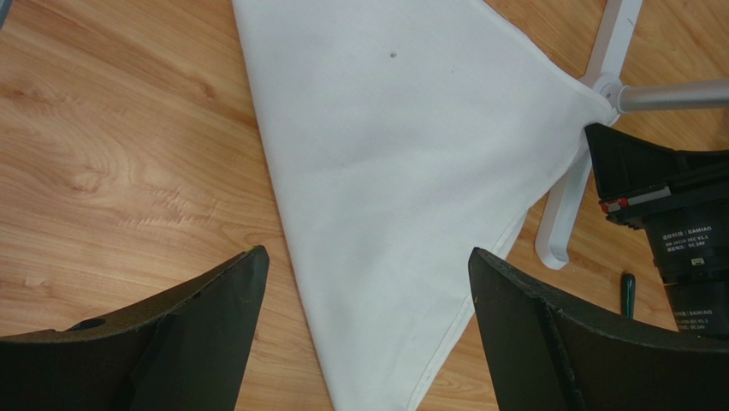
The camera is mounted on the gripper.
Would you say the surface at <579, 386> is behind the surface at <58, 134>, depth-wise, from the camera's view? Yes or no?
no

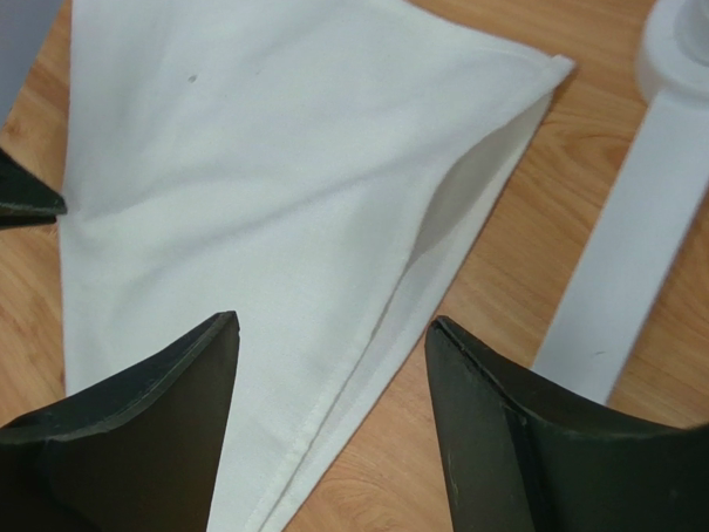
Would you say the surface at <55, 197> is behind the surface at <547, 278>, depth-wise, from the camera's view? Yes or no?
yes

